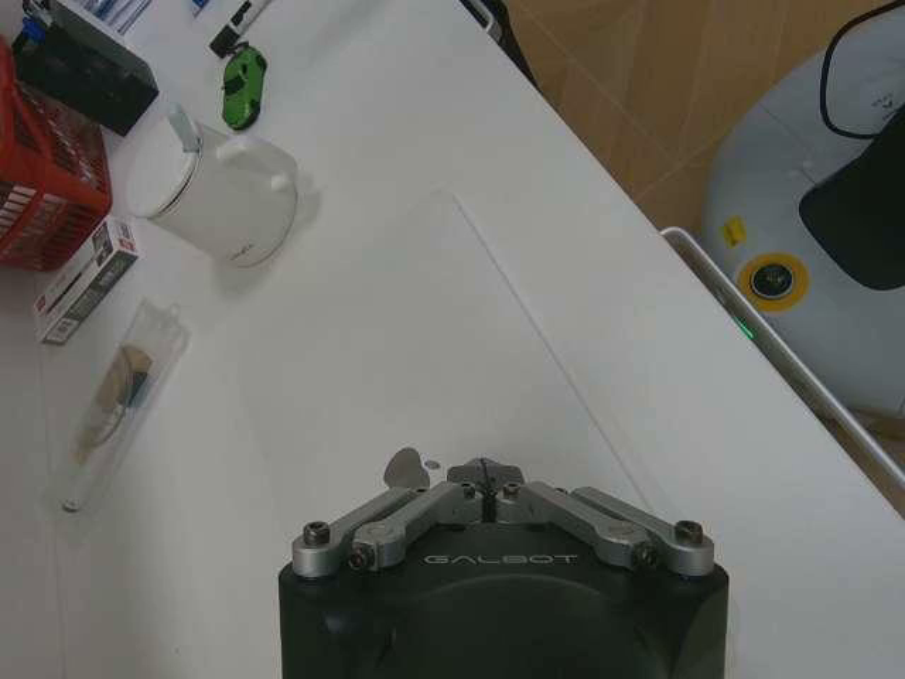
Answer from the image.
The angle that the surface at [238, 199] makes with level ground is 86 deg.
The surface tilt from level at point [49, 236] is 75 deg.
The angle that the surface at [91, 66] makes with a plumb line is 1 deg.
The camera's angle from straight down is 34 deg.
